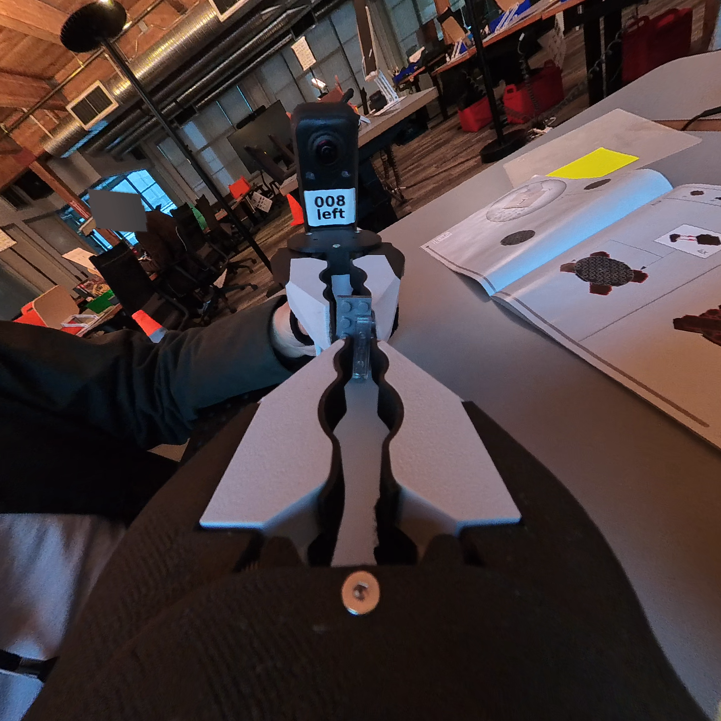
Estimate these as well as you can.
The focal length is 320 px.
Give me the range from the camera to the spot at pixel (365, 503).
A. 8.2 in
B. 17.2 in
A

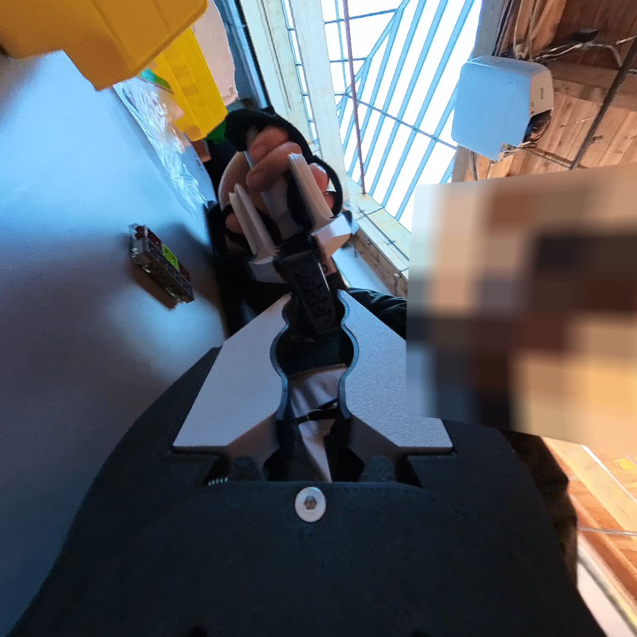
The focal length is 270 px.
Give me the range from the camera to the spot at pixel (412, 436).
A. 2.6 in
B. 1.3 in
A

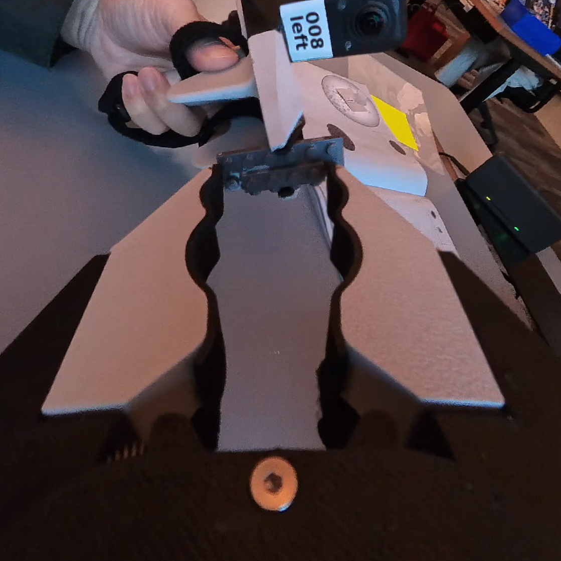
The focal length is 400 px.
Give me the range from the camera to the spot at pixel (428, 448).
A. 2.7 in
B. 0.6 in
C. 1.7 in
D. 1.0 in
A

